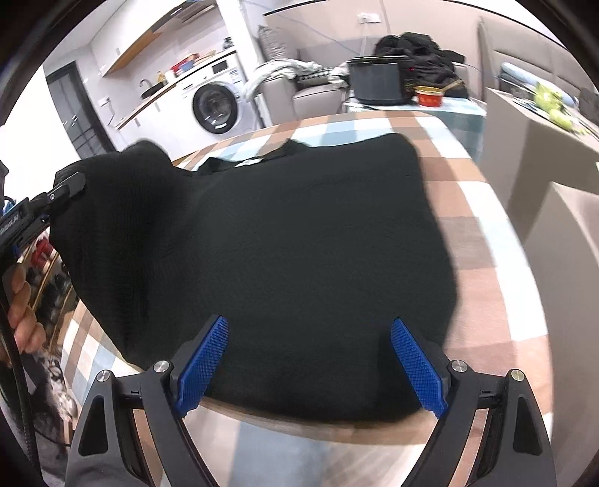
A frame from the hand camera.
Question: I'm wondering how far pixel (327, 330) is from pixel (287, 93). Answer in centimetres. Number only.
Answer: 173.9

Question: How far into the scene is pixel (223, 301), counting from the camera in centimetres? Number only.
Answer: 18.4

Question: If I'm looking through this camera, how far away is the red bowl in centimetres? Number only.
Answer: 69.3

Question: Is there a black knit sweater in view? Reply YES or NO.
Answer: YES.

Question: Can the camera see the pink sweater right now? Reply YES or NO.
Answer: NO.

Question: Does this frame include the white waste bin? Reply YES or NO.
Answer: NO.

